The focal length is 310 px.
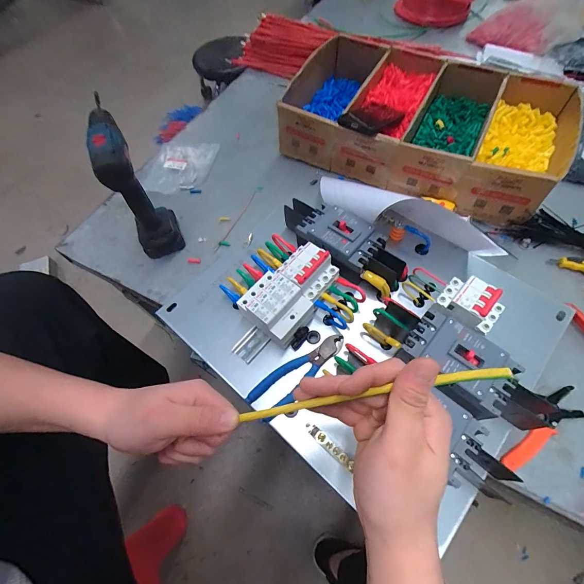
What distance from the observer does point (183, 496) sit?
0.768 meters

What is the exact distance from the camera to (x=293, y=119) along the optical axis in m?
0.592

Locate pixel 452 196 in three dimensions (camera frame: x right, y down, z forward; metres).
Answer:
(0.300, -0.179, 0.576)

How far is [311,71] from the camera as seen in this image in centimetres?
69.7

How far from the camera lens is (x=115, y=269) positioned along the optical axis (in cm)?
55.9

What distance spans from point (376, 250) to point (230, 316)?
0.840 ft

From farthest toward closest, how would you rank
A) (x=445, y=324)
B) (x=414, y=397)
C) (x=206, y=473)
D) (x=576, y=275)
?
(x=206, y=473)
(x=576, y=275)
(x=445, y=324)
(x=414, y=397)

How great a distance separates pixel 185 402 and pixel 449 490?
34.3cm

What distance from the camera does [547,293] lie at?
0.504 metres

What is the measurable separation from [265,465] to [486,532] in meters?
0.538

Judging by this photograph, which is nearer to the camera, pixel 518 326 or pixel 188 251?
pixel 518 326

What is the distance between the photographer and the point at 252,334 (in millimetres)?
477

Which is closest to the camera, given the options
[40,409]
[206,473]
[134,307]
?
[40,409]

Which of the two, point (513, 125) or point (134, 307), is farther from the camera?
point (134, 307)

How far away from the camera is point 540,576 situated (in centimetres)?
67.4

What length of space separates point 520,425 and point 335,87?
0.777 m

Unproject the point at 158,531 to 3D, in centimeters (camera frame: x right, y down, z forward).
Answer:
(-27.6, 49.6, 63.7)

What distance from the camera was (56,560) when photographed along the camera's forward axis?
1.248ft

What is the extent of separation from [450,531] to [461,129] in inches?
29.10

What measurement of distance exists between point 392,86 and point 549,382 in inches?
26.03

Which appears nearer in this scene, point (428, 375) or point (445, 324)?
point (428, 375)

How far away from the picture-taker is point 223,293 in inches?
20.23

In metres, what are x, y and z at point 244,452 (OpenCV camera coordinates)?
(-0.123, 0.418, 0.800)
